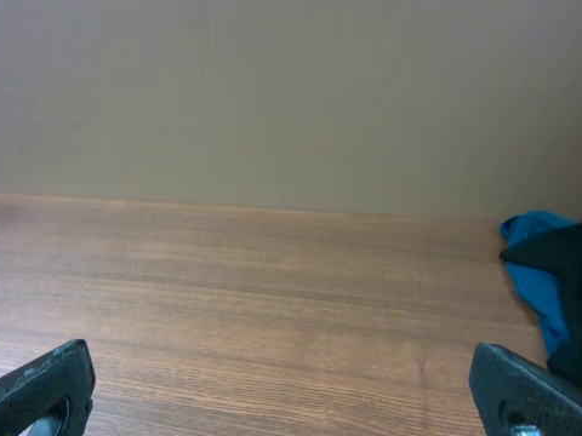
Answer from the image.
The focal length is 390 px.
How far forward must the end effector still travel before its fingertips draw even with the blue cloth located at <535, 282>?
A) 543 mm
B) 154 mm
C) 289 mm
C) 289 mm
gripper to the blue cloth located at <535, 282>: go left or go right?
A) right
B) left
A) right
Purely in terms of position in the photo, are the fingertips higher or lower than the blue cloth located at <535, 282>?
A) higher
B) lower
B) lower
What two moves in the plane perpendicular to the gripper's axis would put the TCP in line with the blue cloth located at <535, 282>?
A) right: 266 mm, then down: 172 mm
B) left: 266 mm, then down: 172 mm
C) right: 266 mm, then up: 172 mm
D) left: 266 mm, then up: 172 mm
A) right: 266 mm, then down: 172 mm
